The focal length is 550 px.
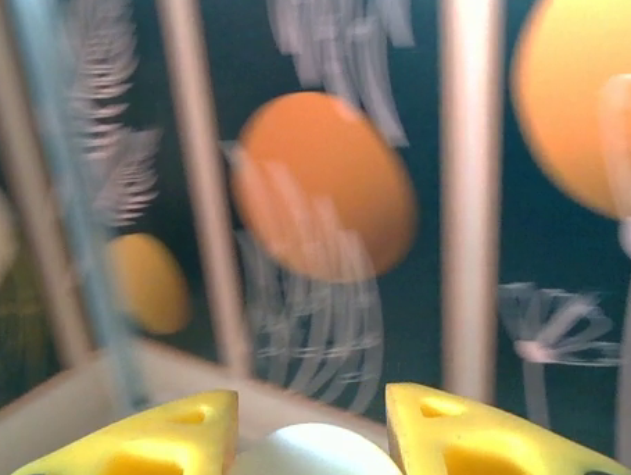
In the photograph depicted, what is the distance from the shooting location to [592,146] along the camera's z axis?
17.99 inches

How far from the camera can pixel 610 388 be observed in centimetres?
53.0

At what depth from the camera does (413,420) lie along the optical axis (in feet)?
0.256

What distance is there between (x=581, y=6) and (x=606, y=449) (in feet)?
1.376

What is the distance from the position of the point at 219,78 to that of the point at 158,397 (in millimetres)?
615

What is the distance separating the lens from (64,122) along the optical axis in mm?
804

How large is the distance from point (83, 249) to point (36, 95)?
0.250m

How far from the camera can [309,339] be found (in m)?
0.725

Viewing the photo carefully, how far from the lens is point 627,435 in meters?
0.540

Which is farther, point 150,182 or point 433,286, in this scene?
point 150,182

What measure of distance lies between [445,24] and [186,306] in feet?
1.852

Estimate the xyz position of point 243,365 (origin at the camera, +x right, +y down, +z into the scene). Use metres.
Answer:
(-0.108, 0.191, 0.822)

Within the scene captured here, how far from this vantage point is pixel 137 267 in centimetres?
87.6

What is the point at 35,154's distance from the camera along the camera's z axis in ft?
2.599

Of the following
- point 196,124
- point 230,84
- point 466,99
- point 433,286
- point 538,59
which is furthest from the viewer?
point 196,124

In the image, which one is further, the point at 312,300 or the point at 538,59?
the point at 312,300

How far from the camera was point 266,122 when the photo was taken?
24.78 inches

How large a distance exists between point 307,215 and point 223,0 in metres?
0.261

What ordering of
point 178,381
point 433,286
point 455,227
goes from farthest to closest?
1. point 178,381
2. point 433,286
3. point 455,227

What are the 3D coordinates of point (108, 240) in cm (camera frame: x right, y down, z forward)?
(-34.1, 0.6, 89.1)

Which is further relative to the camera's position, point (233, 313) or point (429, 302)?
point (233, 313)

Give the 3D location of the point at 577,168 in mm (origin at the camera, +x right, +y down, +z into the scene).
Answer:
(223, -59, 470)

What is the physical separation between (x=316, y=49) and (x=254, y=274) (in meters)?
0.312
